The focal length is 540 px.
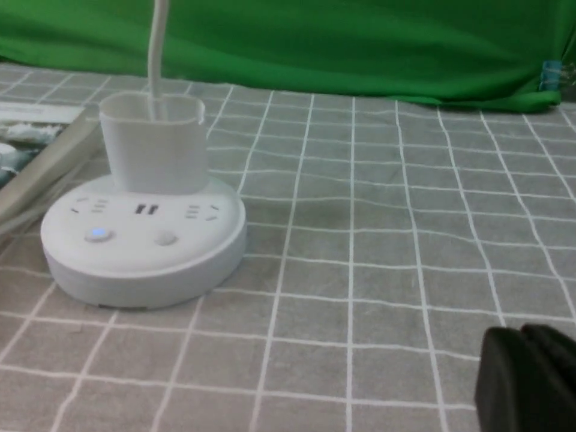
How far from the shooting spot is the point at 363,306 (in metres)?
0.349

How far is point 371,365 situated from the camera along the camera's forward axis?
31.1 centimetres

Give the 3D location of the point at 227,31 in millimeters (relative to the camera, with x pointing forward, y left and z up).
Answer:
(624, 69, 209)

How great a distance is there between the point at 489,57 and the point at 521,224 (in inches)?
9.96

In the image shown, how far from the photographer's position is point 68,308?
0.341 metres

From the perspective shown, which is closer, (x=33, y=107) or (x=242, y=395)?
(x=242, y=395)

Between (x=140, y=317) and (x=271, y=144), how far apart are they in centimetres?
24.5

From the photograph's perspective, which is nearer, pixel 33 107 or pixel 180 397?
pixel 180 397

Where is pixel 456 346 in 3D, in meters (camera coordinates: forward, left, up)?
(0.325, -0.102, -0.079)

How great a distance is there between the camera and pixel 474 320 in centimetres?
34.4

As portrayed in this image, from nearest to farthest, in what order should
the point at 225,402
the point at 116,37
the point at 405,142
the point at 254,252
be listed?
the point at 225,402
the point at 254,252
the point at 405,142
the point at 116,37

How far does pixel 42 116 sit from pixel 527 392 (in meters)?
0.462

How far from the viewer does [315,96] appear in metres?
0.624

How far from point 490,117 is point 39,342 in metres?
0.501

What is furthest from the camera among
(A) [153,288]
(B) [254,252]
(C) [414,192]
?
(C) [414,192]

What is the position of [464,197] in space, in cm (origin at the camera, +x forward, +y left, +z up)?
(46.5, -15.3, 1.6)

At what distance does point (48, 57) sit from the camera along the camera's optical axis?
2.166ft

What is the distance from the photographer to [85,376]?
0.977 ft

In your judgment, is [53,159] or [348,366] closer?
[348,366]

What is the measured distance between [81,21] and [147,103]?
0.329 metres

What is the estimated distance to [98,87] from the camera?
62.2 centimetres

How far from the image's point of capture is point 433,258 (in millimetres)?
394

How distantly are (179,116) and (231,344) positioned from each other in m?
0.165
